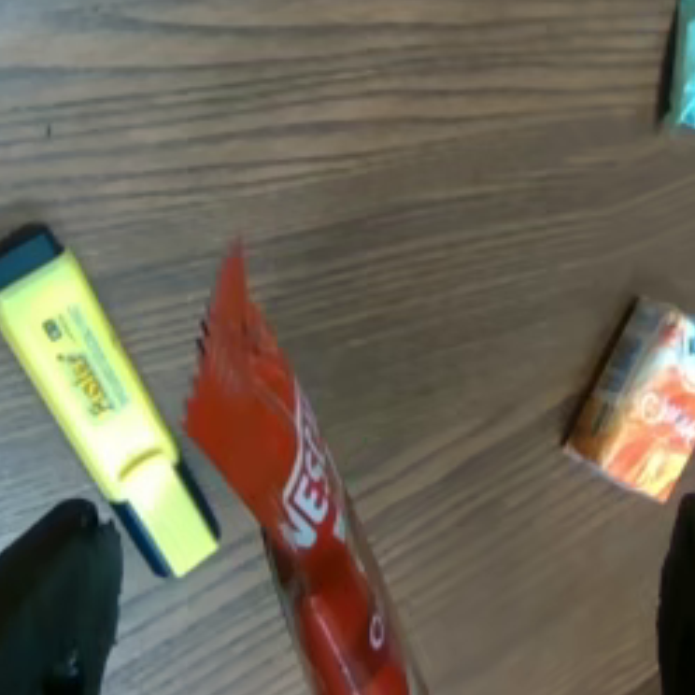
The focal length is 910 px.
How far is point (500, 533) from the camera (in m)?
0.378
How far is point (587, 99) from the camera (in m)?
0.357
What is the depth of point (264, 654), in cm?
32.0
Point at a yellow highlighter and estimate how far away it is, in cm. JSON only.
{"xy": [40, 298], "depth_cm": 23.8}
